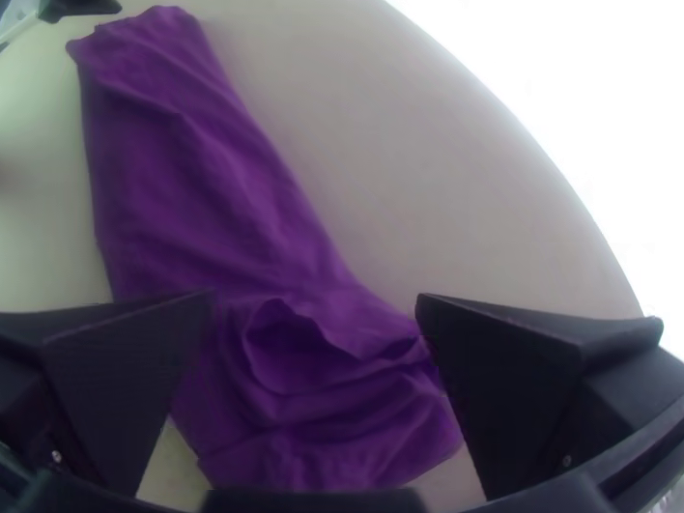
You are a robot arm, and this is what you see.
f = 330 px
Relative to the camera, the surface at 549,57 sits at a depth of 40.4 cm.
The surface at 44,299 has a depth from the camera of 22.5 cm.
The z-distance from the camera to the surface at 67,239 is 24.2 cm.
